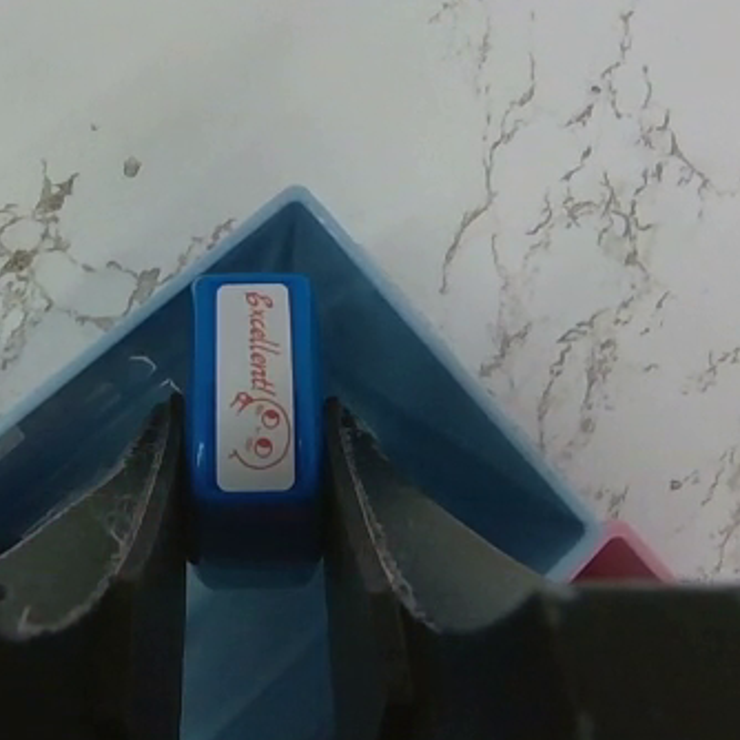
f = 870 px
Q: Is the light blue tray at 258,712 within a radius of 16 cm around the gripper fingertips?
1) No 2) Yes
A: 2) Yes
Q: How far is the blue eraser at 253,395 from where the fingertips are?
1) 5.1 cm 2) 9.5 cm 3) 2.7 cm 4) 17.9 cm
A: 3) 2.7 cm
